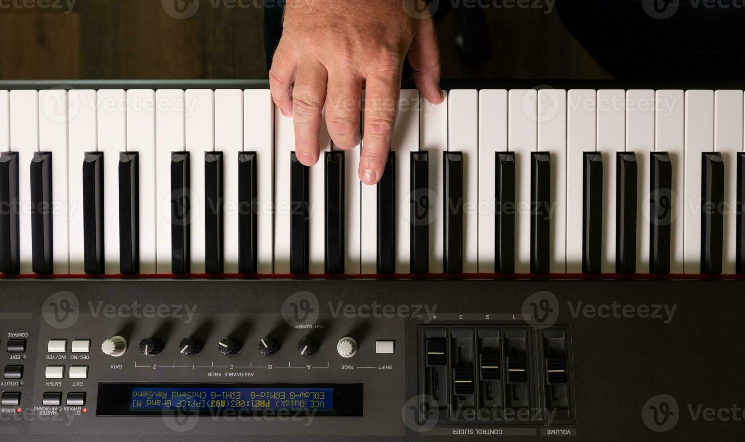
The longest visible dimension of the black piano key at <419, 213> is 95 mm.
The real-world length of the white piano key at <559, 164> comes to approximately 146 mm.
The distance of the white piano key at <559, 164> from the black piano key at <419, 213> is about 119 mm.
